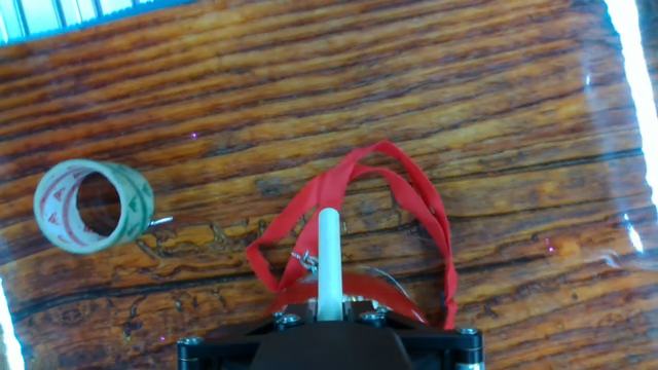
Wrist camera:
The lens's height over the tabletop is 484 mm.
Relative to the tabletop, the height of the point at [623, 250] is 0 mm.
